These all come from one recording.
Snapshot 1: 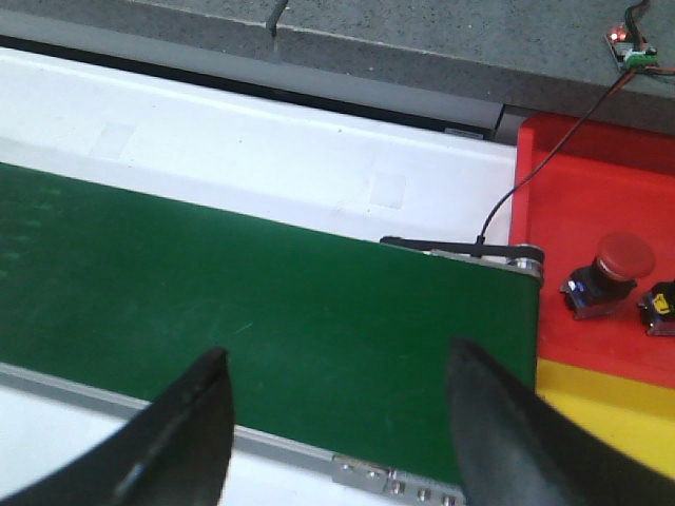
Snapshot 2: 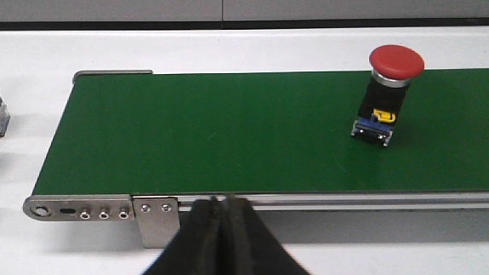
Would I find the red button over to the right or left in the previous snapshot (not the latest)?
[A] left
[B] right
B
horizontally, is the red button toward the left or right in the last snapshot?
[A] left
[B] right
B
